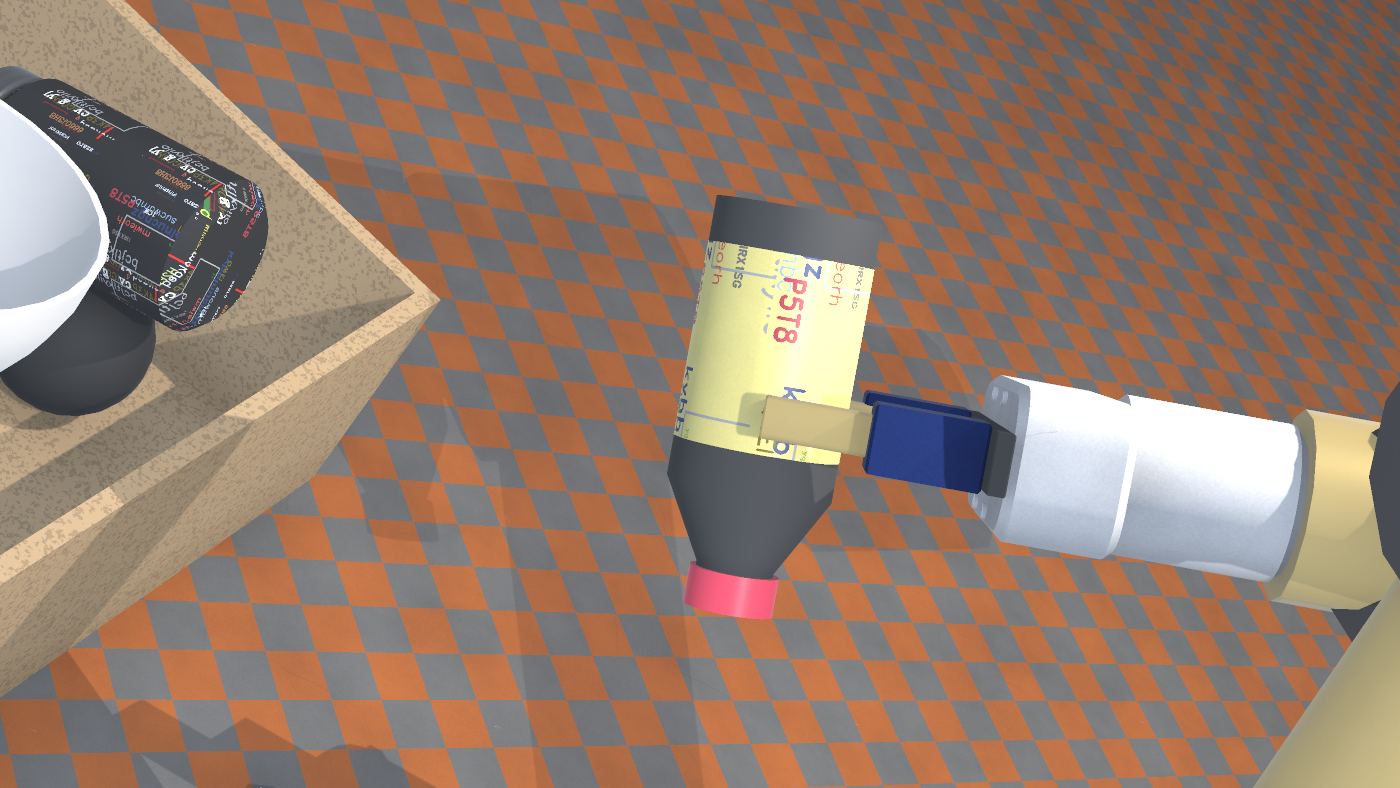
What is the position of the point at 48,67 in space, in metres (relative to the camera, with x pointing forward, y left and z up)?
(1.023, 0.278, 0.139)

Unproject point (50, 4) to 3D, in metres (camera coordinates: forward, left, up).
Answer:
(1.009, 0.273, 0.164)

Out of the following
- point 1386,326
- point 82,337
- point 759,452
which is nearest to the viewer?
point 759,452

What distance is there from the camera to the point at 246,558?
1003 millimetres

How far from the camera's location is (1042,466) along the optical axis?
72.4 centimetres

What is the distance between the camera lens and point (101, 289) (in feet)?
3.065

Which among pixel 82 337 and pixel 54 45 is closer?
pixel 82 337

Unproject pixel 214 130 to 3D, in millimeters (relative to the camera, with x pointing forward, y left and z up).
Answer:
(996, 202, 109)

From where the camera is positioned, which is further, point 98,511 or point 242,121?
point 242,121

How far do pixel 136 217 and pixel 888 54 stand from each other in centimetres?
81.2

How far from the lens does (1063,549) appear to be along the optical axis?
0.734 m

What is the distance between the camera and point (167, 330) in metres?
1.050

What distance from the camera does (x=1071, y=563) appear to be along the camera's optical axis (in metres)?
1.342

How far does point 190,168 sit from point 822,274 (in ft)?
0.937

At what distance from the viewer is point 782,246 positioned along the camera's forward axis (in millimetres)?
760

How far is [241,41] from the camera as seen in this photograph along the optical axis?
123.5 cm

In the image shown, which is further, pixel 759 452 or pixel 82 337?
pixel 82 337

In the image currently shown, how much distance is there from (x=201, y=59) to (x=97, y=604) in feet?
1.288

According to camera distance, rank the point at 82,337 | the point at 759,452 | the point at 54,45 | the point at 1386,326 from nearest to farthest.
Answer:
the point at 759,452
the point at 82,337
the point at 54,45
the point at 1386,326

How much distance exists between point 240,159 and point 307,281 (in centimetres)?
5.7

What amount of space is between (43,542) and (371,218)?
17.08 inches

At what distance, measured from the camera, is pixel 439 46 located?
1.332m

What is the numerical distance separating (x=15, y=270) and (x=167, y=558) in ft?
0.431
